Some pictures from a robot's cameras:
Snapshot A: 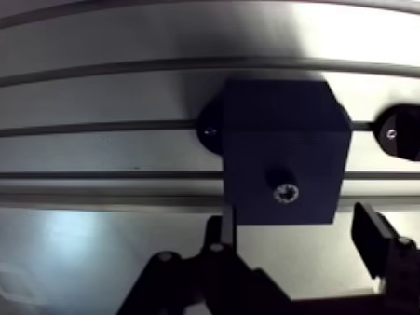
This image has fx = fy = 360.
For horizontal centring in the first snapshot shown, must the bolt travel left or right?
left
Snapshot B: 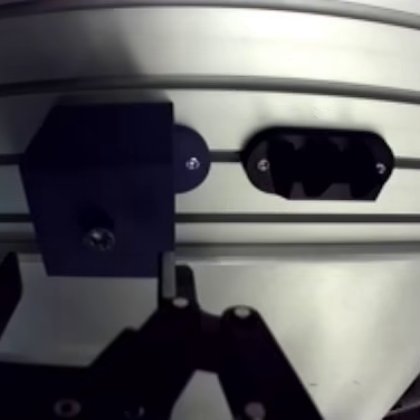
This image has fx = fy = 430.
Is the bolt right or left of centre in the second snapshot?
left
